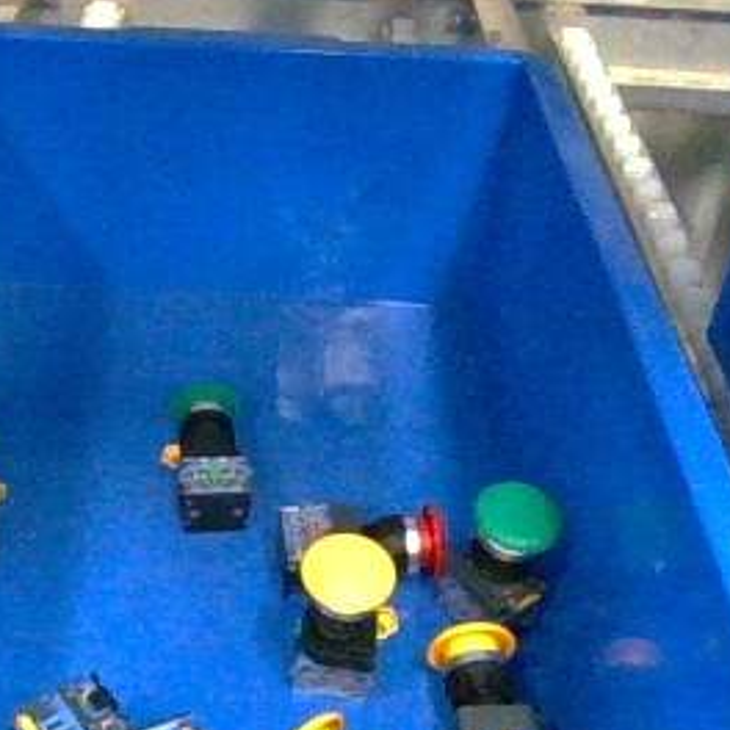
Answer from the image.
Measured from the camera, the closer of the yellow button at (347, 576) and the red button at (424, 543) is the yellow button.
